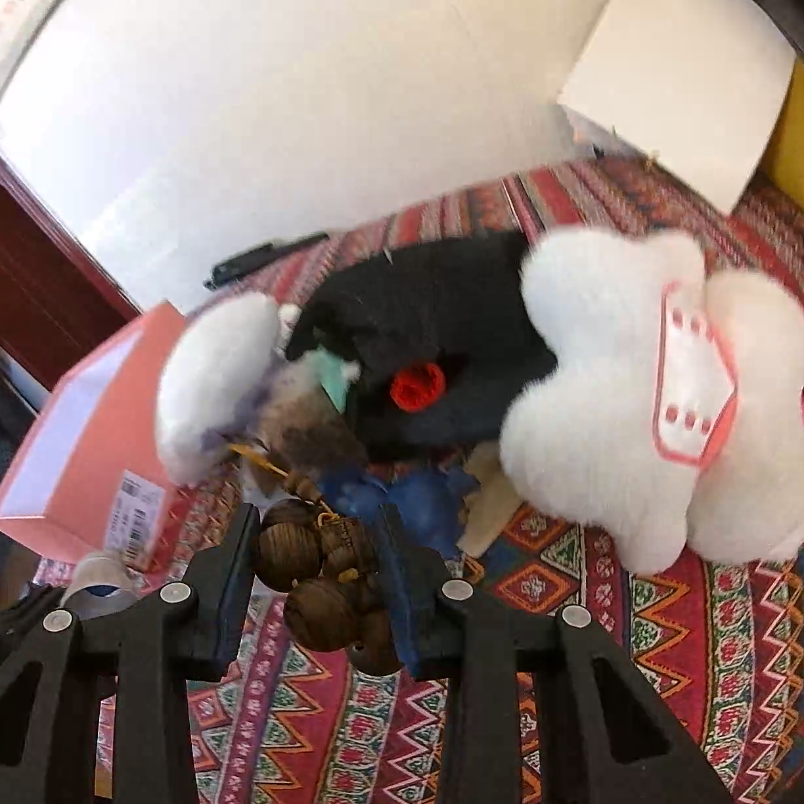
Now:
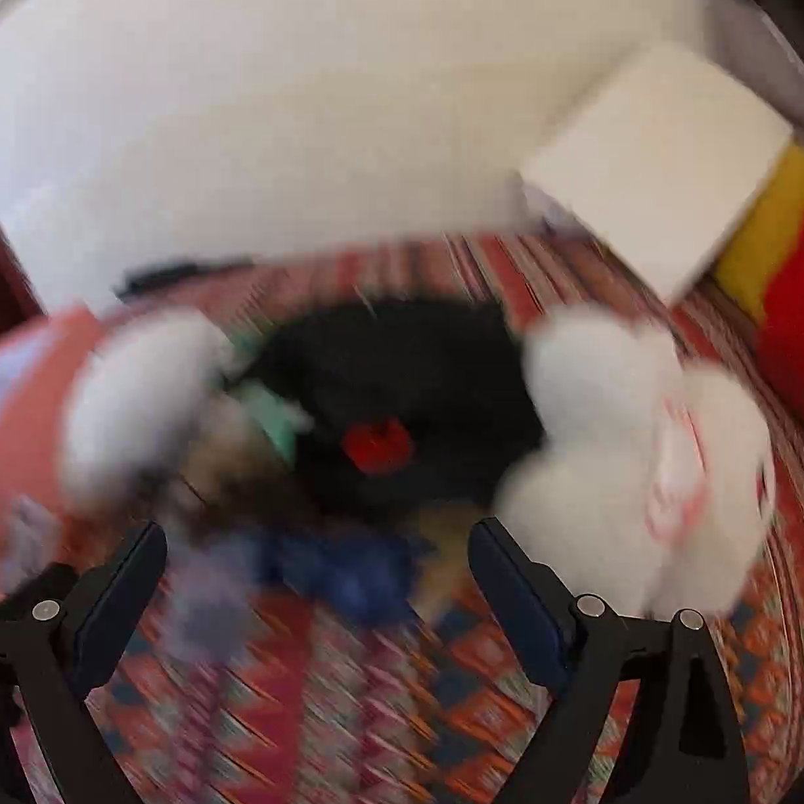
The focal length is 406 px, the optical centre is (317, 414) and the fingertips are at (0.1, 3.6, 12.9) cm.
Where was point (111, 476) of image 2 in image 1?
[198, 446]
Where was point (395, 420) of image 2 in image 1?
[429, 359]
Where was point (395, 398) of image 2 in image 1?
[426, 338]
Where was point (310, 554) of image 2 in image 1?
[369, 498]
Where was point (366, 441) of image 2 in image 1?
[405, 384]
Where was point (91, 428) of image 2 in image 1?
[175, 407]
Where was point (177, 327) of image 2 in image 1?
[237, 306]
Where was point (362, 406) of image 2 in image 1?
[397, 350]
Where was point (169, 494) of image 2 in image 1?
[250, 457]
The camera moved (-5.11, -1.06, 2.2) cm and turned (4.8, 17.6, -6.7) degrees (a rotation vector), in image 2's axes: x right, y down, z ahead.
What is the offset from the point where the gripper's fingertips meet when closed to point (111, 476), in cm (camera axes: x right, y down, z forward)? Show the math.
Same point in image 1: (198, 446)
Lens distortion: too large to triangulate
Depth ≈ 22.5 cm
Right of the camera ≈ -12.6 cm
Down from the camera ≈ 3.8 cm
From the fingertips = (right, down, depth) - fingertips = (-12.6, 3.8, 22.5) - (0.1, 3.6, 12.9) = (-12.7, 0.2, 9.6) cm
Would closing now pinch that exact spot? no
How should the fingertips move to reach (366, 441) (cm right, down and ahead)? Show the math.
Same point in image 1: (405, 384)
Lens distortion: small
With the camera's turn undone = (405, 384) rotated by (-4.8, -17.6, 6.7) degrees = (280, 422)
Parallax in x = 280 - 366 = -86 px
Pixels from centre = 280 - 317 = -37 px
Depth = (focal length × move right - pixels from centre × move ahead) / parallax = (406 × (-5.11) - (-37) × 2.2) / (-86) = (-2074.66 - (-81.4)) / (-86) = -1993.26 / (-86) = 23.2 cm
Right of the camera = (x - centre x) × depth / focal length = (366 - 317) × 23.2 / 406 = 2.8 cm
Down from the camera = (y - centre y) × depth / focal length = (441 - 414) × 23.2 / 406 = 1.5 cm
From the fingertips = (right, down, depth) - fingertips = (2.8, 1.5, 23.2) - (0.1, 3.6, 12.9) = (2.7, -2.1, 10.3) cm
Would closing now pinch that exact spot? no
